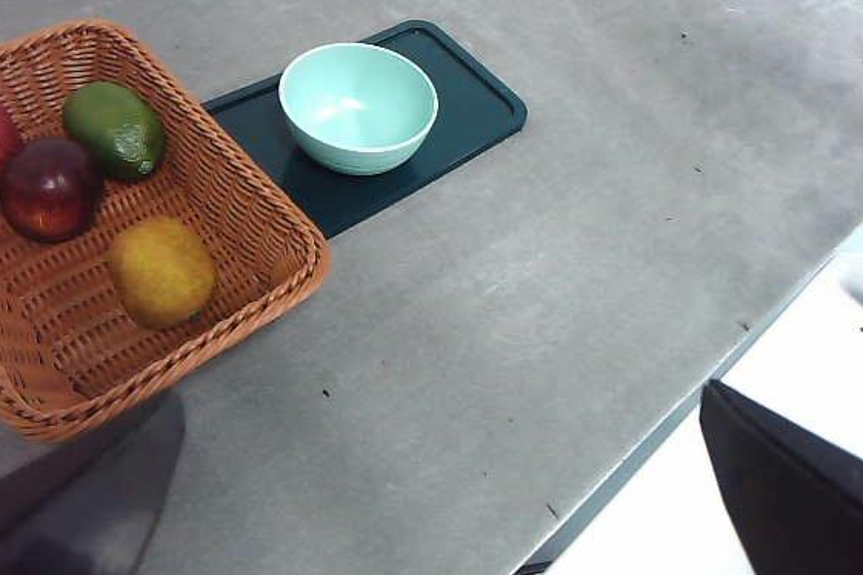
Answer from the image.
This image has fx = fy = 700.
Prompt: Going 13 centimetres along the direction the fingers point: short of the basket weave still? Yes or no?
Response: Yes.

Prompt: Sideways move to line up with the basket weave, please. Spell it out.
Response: Twenty-five centimetres left.

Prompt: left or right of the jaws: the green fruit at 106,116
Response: Left.

